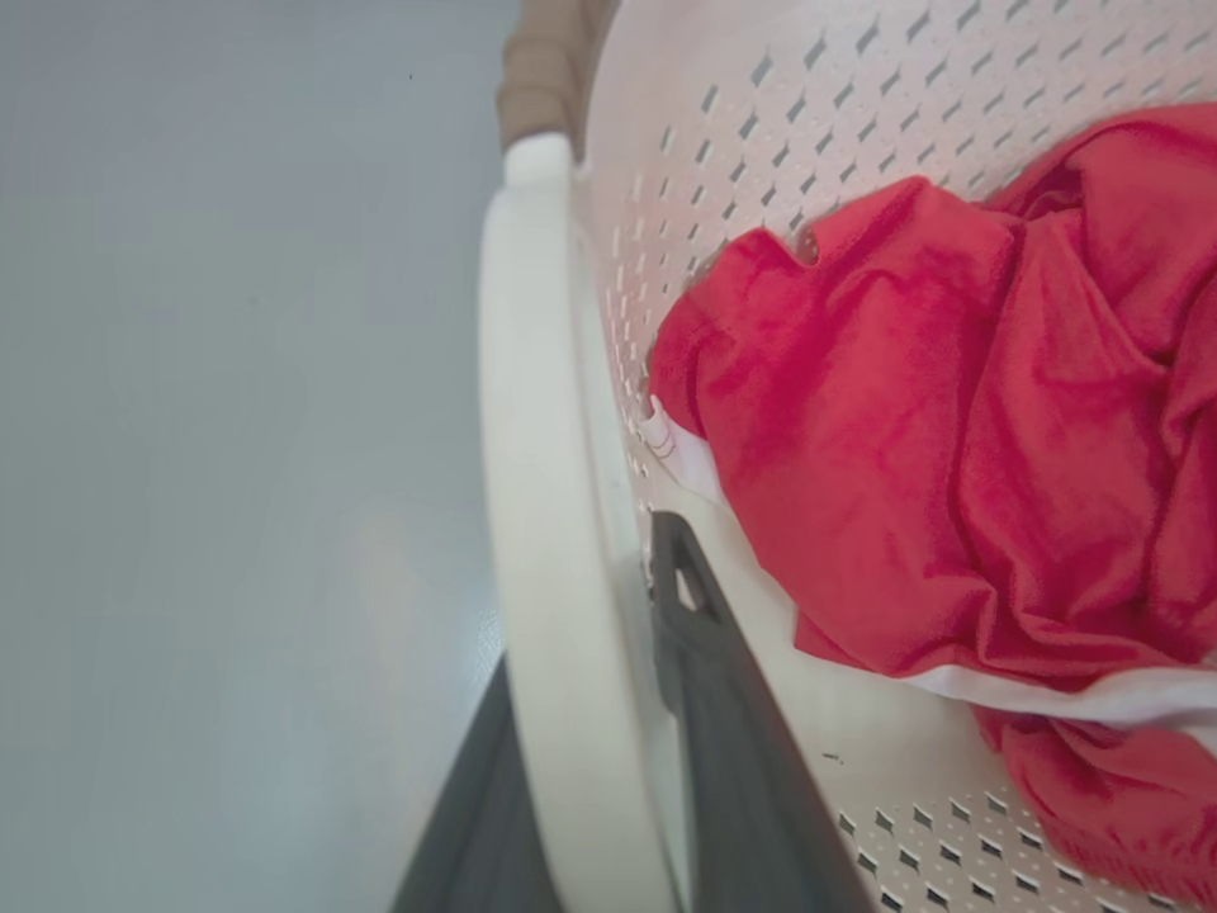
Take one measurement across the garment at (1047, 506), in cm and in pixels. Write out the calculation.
Actual size ≈ 19.6 cm
Endpoints: (1047, 155), (1047, 835)
Apparent size = 835 − 155 = 680 px
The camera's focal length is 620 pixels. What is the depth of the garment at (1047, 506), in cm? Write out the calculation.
Distance = focal length × actual size ÷ apparent size = 620 × 19.6 ÷ 680 = 17.9 cm
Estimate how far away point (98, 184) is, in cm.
20.5
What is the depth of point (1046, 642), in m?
0.180
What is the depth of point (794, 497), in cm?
19.9
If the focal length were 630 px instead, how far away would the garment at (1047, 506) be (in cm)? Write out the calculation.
Distance = focal length × actual size ÷ apparent size = 630 × 19.6 ÷ 680 = 18.2 cm
